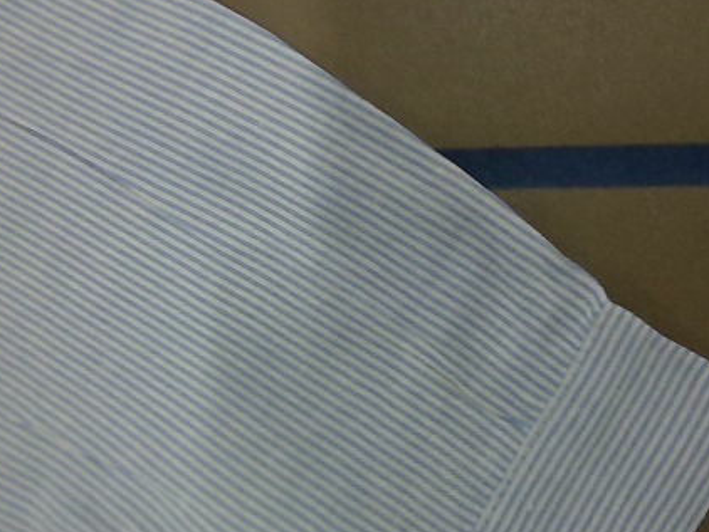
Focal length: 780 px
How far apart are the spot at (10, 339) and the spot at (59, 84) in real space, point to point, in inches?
2.7 inches
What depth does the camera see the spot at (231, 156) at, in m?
0.200 meters
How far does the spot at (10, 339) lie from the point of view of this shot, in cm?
20.9 centimeters
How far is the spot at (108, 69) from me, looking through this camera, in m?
0.208 meters
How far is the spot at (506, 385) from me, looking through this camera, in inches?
7.2 inches
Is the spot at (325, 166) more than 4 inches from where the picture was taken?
yes
